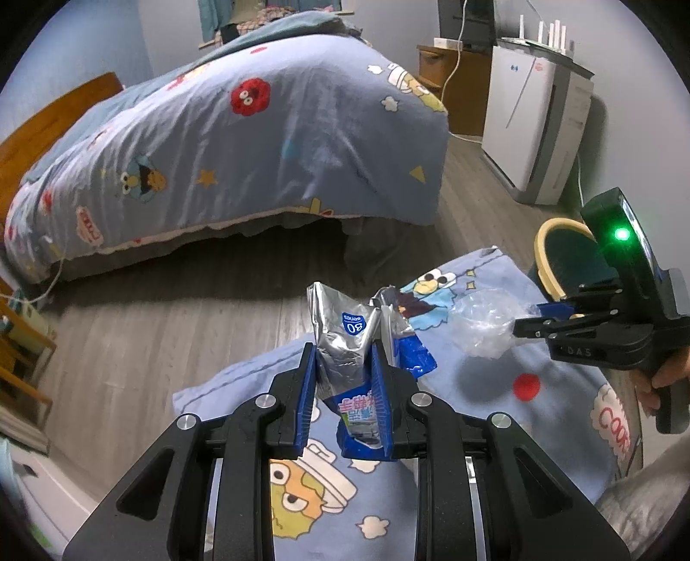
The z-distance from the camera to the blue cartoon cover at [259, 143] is 41.8 centimeters.
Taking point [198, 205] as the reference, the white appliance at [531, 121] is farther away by 9.8 centimeters.
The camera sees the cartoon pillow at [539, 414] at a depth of 22.5 centimeters.
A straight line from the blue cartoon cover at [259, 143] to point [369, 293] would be 41.3 centimeters long.
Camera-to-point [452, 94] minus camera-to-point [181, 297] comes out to 33.3 centimeters.
